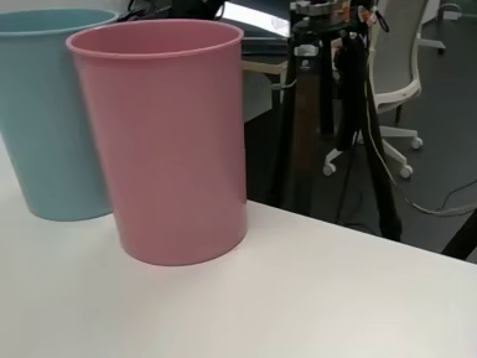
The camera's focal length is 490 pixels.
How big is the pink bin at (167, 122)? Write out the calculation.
Physical size ≈ 26.6 cm
Edge pixels: (154, 20), (160, 264)
Apparent size = √((160 - 154)² + (264 - 20)²) = 244 px
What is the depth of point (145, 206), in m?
0.480
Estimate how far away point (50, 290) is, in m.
0.485
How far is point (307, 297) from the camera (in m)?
0.479
